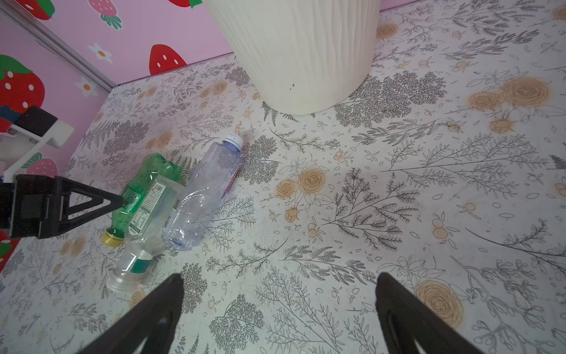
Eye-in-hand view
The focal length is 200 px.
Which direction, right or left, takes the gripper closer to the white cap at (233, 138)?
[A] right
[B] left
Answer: B
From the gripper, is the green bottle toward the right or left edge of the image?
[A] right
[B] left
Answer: B
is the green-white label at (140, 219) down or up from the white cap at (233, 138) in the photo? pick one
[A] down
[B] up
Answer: A
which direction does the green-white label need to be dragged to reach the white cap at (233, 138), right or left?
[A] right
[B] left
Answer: A
